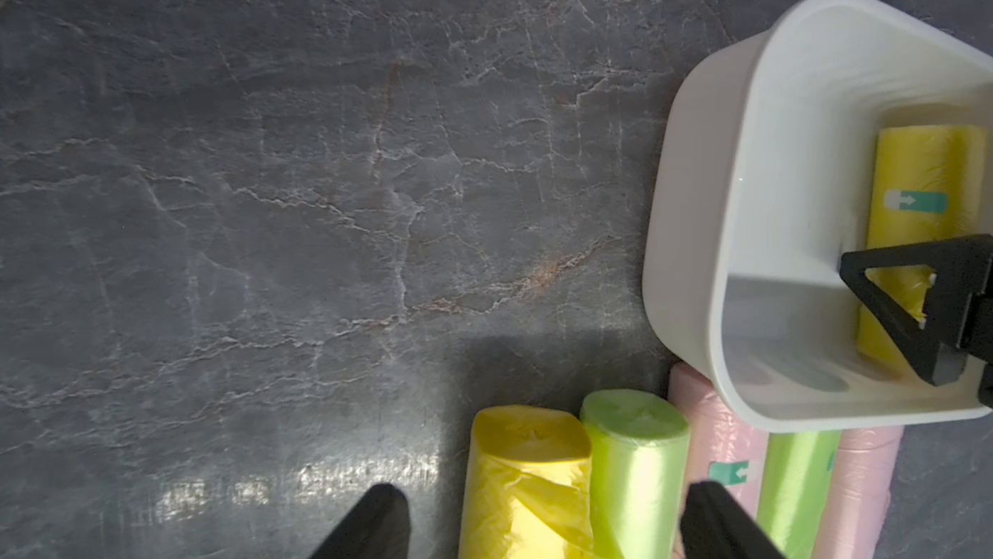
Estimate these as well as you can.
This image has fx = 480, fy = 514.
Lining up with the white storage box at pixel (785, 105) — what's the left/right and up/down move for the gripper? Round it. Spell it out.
right: thirteen centimetres, up: three centimetres
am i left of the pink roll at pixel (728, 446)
yep
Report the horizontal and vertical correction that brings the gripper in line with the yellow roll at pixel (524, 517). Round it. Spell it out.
left: zero centimetres, down: eight centimetres
